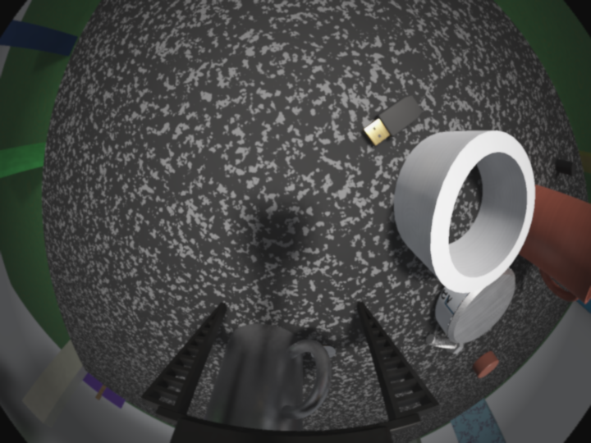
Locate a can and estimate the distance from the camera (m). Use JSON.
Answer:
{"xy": [474, 308], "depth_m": 0.123}

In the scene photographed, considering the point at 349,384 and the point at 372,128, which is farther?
the point at 349,384

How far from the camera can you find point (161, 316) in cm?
17.6

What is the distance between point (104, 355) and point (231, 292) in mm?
370

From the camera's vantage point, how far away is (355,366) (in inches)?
7.52

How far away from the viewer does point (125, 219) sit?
0.142 m

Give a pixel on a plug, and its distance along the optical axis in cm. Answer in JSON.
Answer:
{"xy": [393, 120], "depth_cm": 10.8}

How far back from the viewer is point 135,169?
0.129 meters

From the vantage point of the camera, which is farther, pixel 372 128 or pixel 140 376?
pixel 140 376

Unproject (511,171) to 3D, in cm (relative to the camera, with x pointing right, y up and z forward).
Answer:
(13.7, 3.2, 8.5)

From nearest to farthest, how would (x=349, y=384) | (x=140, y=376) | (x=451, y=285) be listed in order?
(x=451, y=285), (x=349, y=384), (x=140, y=376)

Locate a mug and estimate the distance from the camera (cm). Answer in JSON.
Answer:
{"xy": [267, 380], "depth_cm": 11.8}

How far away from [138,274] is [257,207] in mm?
136

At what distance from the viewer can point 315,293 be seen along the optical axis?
0.158 meters

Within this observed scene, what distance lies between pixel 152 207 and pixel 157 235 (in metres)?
0.023

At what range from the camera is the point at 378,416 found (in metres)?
0.255

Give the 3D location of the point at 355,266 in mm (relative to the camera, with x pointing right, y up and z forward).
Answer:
(43, -32, 149)

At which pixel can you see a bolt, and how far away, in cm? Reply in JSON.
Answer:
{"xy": [444, 343], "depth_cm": 16.4}

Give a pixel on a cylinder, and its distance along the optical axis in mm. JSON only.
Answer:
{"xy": [485, 364], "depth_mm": 188}

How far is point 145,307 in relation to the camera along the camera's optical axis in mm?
173

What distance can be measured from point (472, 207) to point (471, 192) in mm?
13

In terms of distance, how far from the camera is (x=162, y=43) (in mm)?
97
